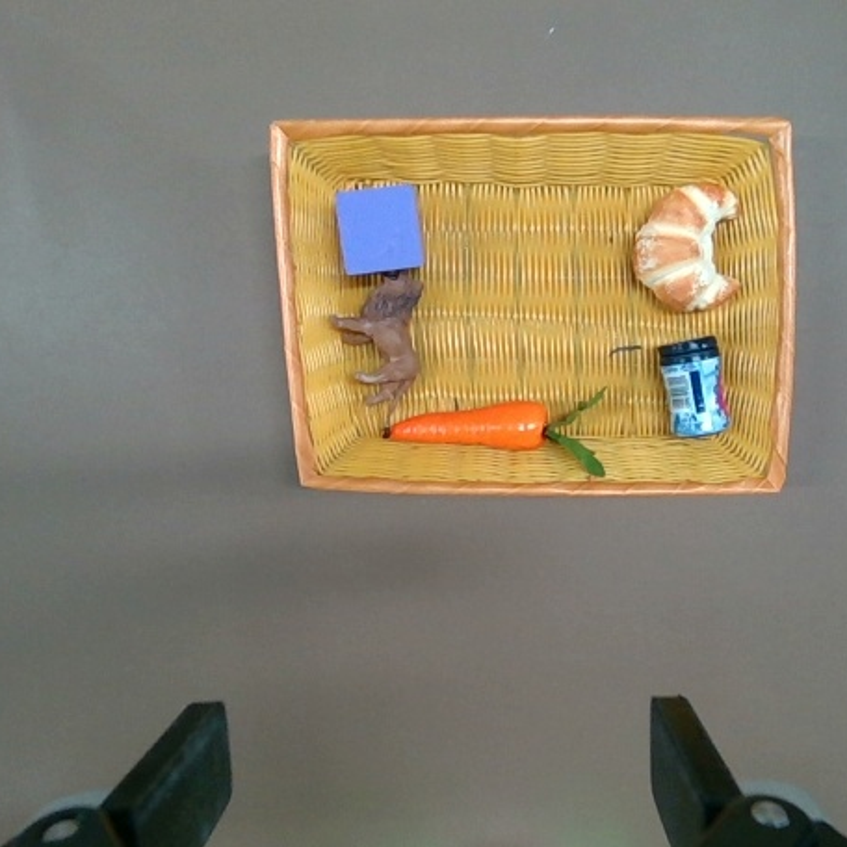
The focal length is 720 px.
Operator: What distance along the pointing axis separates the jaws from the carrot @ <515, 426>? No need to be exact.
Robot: around 44 cm
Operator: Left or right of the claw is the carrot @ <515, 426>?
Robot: right
